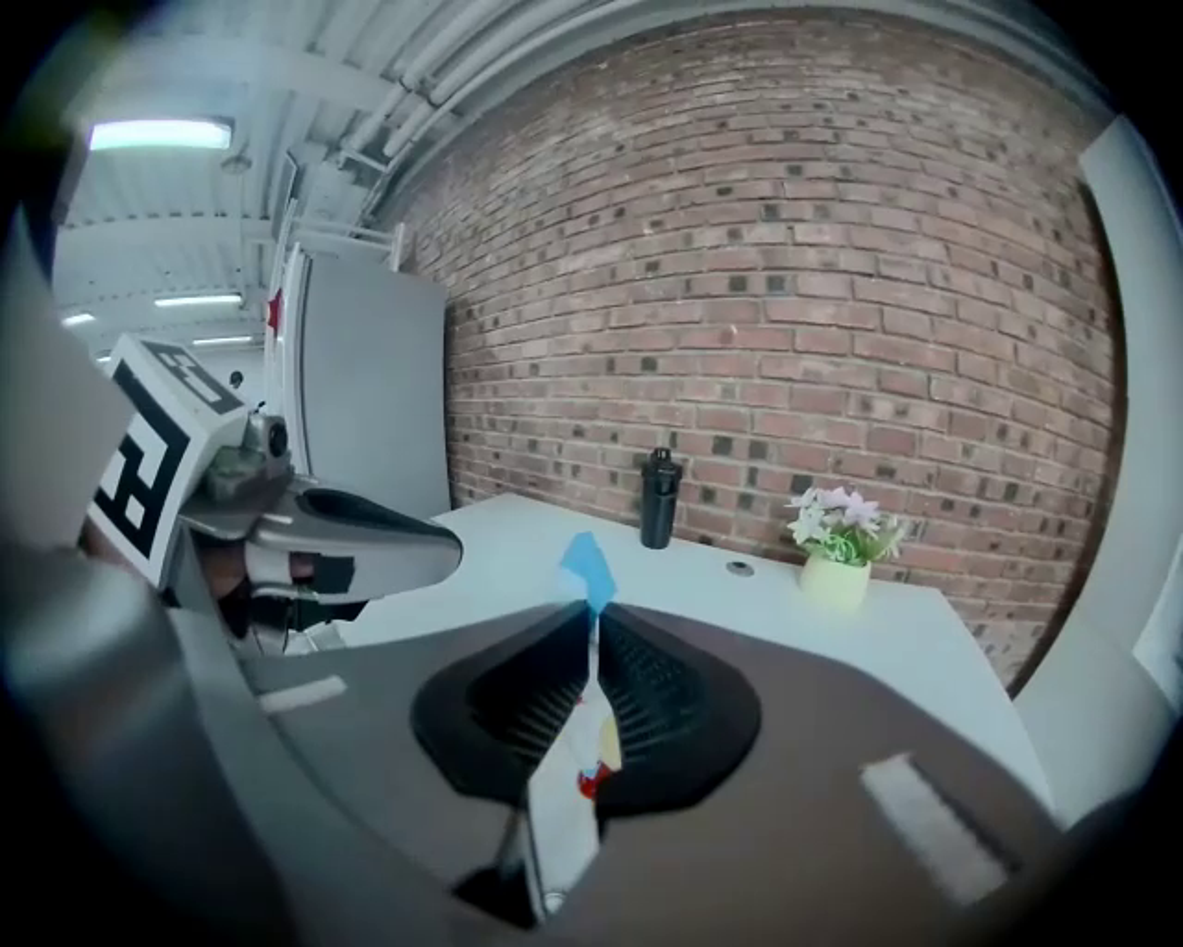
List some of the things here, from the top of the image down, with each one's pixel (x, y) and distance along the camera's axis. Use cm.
1. black water bottle: [662, 476]; 53.6 cm
2. flower pot: [832, 585]; 36.8 cm

